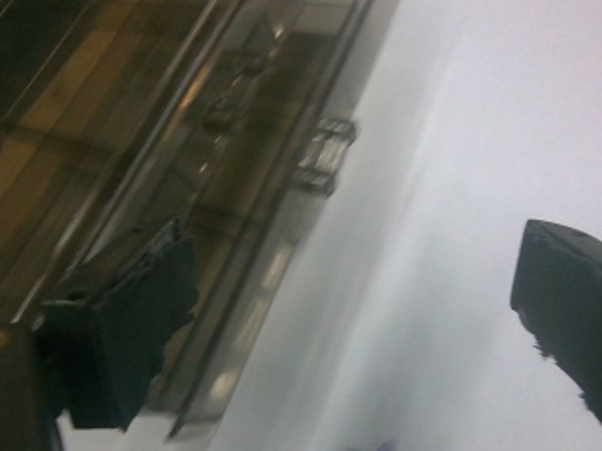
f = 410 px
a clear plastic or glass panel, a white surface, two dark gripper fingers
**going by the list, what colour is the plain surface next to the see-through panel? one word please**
white

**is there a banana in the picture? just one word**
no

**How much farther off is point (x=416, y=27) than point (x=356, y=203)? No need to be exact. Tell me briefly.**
0.03 metres more distance.

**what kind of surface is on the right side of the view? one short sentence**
it's a plain, smooth white surface.

